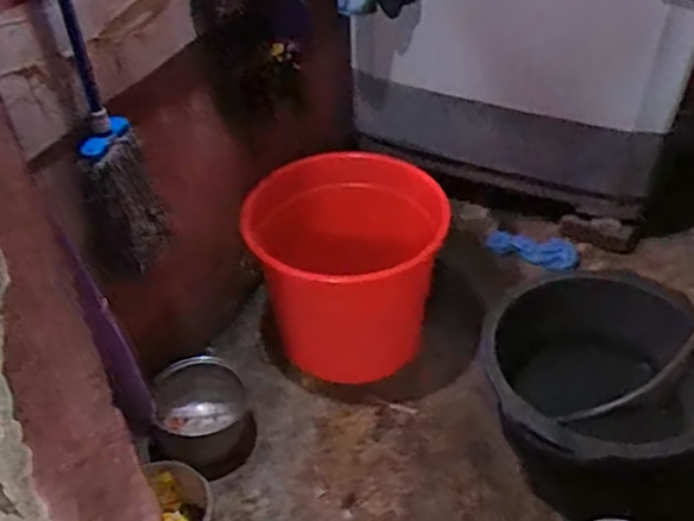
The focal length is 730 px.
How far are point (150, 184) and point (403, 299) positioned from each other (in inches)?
32.17

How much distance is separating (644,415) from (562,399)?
0.660 ft

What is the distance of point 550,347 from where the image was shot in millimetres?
1986

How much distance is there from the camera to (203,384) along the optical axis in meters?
1.85

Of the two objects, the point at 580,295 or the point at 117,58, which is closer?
the point at 117,58

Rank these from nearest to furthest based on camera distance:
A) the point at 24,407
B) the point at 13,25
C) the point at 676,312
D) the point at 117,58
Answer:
1. the point at 24,407
2. the point at 13,25
3. the point at 117,58
4. the point at 676,312

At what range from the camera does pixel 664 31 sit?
181.8 centimetres

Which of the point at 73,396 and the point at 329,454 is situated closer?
the point at 73,396

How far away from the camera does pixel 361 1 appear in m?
1.97

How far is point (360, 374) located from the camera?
6.548ft

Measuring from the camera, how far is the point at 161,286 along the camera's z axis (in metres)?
1.81

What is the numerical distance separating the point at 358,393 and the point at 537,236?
36.30 inches

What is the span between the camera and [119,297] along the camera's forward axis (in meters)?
1.82

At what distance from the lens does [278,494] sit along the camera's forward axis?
65.57 inches

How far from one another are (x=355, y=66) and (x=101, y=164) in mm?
1036

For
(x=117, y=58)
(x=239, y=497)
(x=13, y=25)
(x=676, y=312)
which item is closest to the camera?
(x=13, y=25)

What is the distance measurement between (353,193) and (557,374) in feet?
2.40

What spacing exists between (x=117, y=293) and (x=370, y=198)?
2.203 ft

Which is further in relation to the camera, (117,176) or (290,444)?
(290,444)

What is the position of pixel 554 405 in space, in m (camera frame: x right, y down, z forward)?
(0.543, 0.378, 1.914)

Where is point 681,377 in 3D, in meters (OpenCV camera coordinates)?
(0.823, 0.288, 1.799)

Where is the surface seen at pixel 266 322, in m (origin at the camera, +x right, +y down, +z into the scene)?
(-0.213, 0.165, 1.940)

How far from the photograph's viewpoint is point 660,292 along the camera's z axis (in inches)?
74.45
